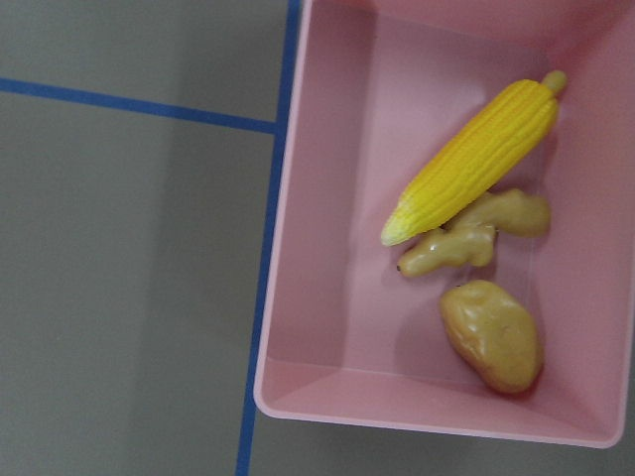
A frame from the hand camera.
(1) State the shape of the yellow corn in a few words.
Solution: Long and tapered
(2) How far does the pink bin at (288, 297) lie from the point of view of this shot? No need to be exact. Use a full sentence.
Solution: Relative to the camera, the pink bin at (288, 297) sits at a depth of 368 mm.
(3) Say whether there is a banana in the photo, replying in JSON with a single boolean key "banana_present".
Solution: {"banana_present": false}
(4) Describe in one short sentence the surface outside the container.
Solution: It is a plain grey surface marked with blue lines.
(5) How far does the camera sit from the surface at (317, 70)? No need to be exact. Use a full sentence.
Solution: From the viewpoint of this photo, the surface at (317, 70) is 377 mm away.
